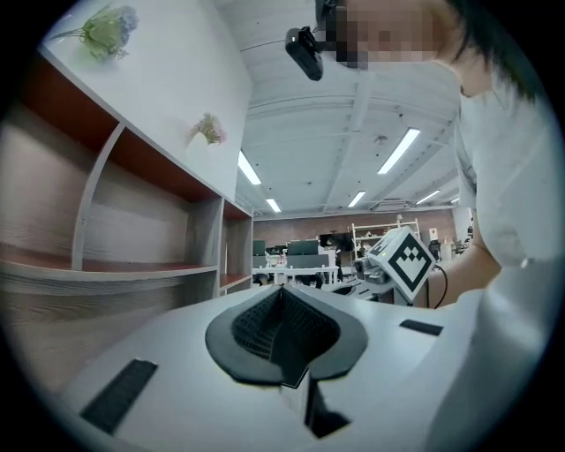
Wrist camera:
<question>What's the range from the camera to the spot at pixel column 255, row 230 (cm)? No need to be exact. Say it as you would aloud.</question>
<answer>five hundred six centimetres</answer>
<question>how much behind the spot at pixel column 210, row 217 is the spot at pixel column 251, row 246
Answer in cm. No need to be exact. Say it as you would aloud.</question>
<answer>twenty-two centimetres</answer>
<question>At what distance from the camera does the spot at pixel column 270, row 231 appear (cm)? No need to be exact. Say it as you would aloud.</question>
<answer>four hundred ninety-nine centimetres</answer>
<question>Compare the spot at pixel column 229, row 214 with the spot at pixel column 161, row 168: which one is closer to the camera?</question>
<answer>the spot at pixel column 161, row 168</answer>
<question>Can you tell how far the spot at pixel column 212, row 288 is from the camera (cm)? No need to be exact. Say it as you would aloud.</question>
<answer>thirty-three centimetres</answer>
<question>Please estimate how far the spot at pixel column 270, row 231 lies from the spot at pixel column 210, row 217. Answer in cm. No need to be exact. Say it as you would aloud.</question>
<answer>four hundred sixty-two centimetres</answer>
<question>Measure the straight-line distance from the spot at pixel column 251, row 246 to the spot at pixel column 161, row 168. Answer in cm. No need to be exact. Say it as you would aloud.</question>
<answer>forty-six centimetres</answer>
